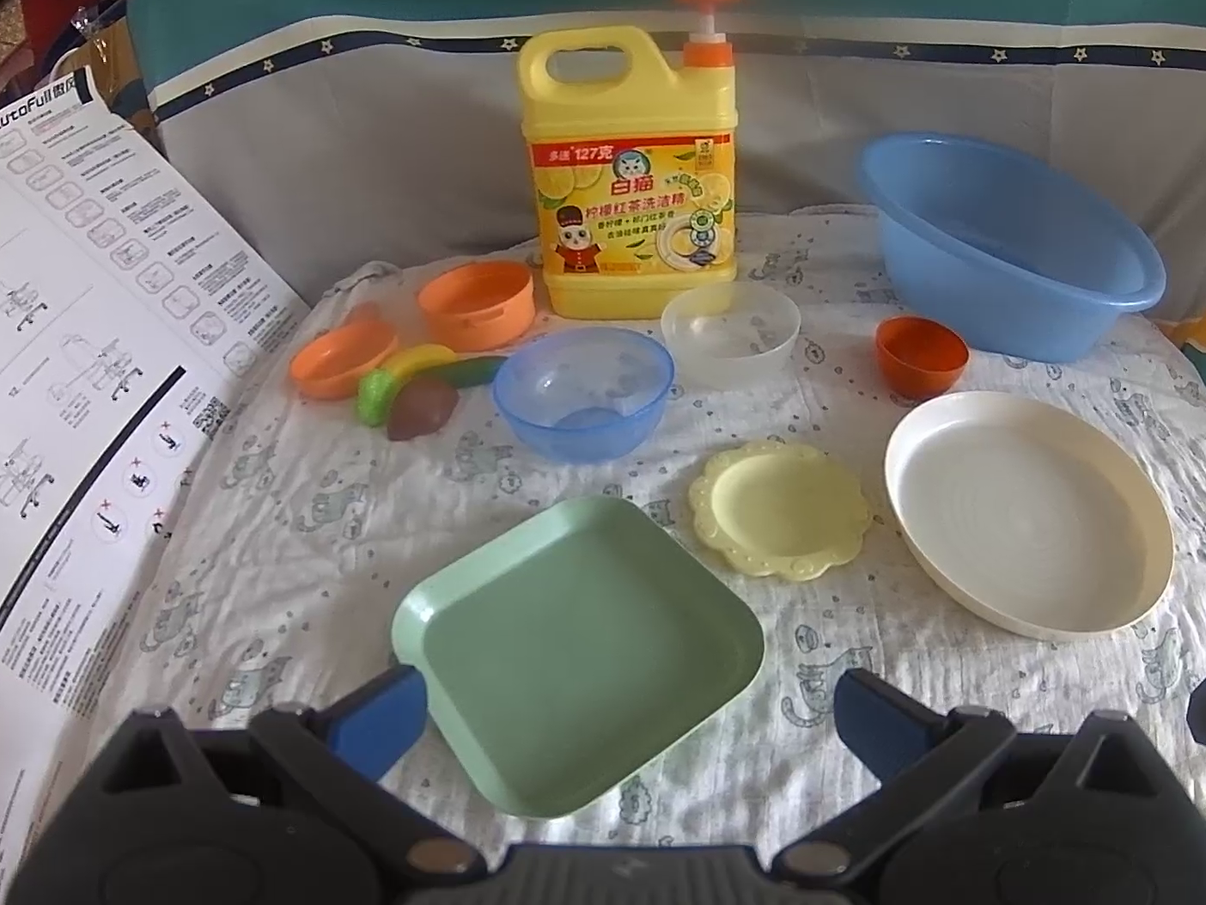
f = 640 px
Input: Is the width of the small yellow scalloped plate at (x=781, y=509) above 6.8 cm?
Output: Yes.
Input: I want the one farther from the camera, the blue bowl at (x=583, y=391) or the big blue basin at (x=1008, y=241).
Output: big blue basin
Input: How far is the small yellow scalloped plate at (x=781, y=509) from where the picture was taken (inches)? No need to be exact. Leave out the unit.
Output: 13
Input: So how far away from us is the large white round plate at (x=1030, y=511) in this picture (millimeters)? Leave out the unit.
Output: 320
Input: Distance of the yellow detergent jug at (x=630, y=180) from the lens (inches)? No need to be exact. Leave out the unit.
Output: 16
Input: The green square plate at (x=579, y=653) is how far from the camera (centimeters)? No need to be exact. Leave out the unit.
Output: 29
